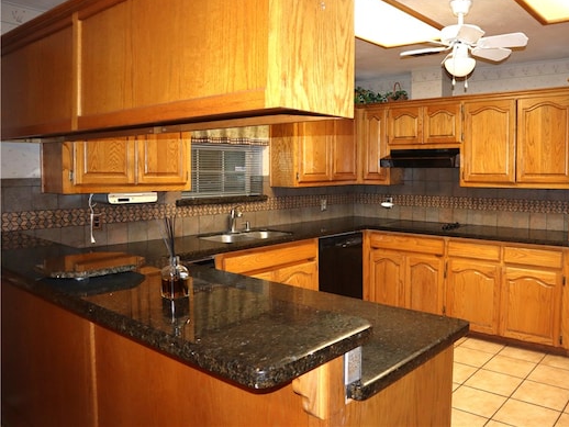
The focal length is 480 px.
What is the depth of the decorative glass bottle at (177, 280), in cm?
167.8
